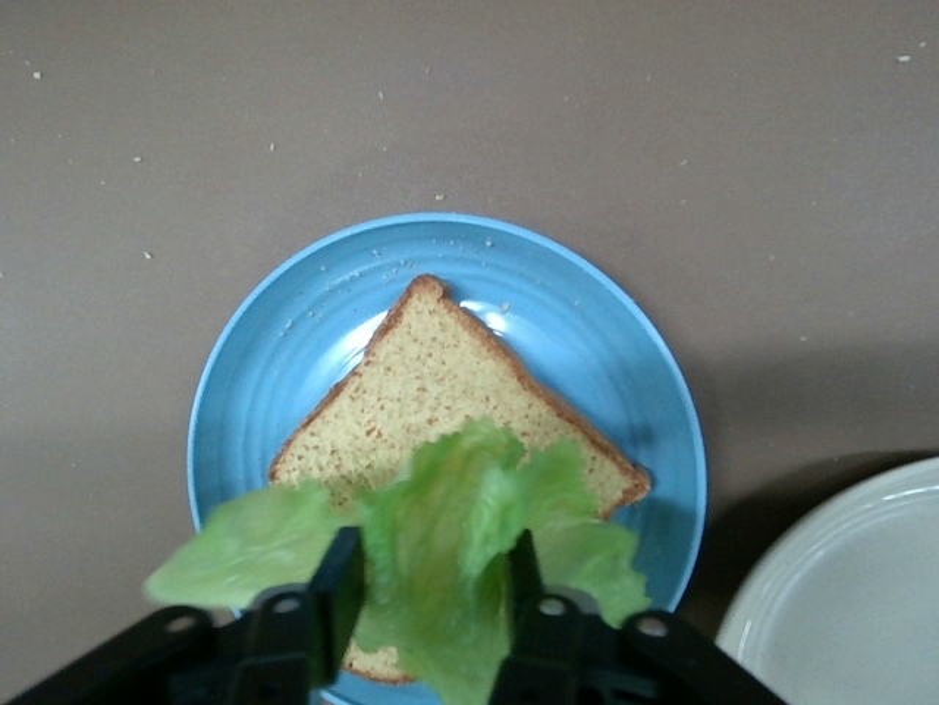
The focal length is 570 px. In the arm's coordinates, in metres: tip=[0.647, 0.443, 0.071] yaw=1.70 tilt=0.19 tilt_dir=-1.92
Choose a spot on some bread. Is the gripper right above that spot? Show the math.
Bread: pixel (432, 373)
Where the gripper would land: (435, 562)
Error right in the picture ≈ -0.013 m
Error up in the picture ≈ 0.051 m
Picture right, in the arm's axes = (cos(yaw), sin(yaw)) = (cos(1.70), sin(1.70)) = (-0.129, 0.992)
Picture up, in the arm's axes = (-sin(yaw), cos(yaw)) = (-0.992, -0.129)
Move = error right * picture right + error up * picture up = -0.013 * (-0.129, 0.992) + 0.051 * (-0.992, -0.129) = (-0.049, -0.019) m
New position = tip + move = (0.647, 0.443) + (-0.049, -0.019) = (0.598, 0.424) m
Distance to move = sqrt((-0.049)^2 + (-0.019)^2) = 0.053 m
Lined up (within 0.02 m)? 0.053 >= 0.02, so no
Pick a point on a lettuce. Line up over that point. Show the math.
Lettuce: pixel (442, 528)
Where the gripper would land: (435, 562)
Error right in the picture ≈ 0.007 m
Error up in the picture ≈ 0.016 m
Picture right, in the arm's axes = (cos(yaw), sin(yaw)) = (cos(1.70), sin(1.70)) = (-0.129, 0.992)
Picture up, in the arm's axes = (-sin(yaw), cos(yaw)) = (-0.992, -0.129)
Move = error right * picture right + error up * picture up = 0.007 * (-0.129, 0.992) + 0.016 * (-0.992, -0.129) = (-0.017, 0.005) m
New position = tip + move = (0.647, 0.443) + (-0.017, 0.005) = (0.630, 0.448) m
Distance to move = sqrt((-0.017)^2 + 0.005^2) = 0.018 m
Lined up to begin with (within 0.02 m)? 0.018 < 0.02, so yes
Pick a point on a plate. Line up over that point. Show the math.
Plate: pixel (298, 334)
Where the gripper would land: (435, 562)
Error right in the picture ≈ -0.073 m
Error up in the picture ≈ 0.067 m
Picture right, in the arm's axes = (cos(yaw), sin(yaw)) = (cos(1.70), sin(1.70)) = (-0.129, 0.992)
Picture up, in the arm's axes = (-sin(yaw), cos(yaw)) = (-0.992, -0.129)
Move = error right * picture right + error up * picture up = -0.073 * (-0.129, 0.992) + 0.067 * (-0.992, -0.129) = (-0.057, -0.081) m
New position = tip + move = (0.647, 0.443) + (-0.057, -0.081) = (0.590, 0.362) m
Distance to move = sqrt((-0.057)^2 + (-0.081)^2) = 0.099 m
Lined up to begin with (within 0.02 m)? 0.099 >= 0.02, so no
